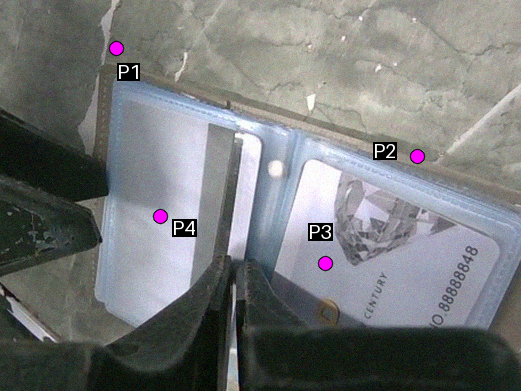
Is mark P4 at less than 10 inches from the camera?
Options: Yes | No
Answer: Yes
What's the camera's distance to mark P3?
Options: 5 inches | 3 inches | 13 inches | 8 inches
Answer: 5 inches
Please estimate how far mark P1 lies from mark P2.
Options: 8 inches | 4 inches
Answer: 4 inches
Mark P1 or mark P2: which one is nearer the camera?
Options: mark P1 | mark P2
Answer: mark P2
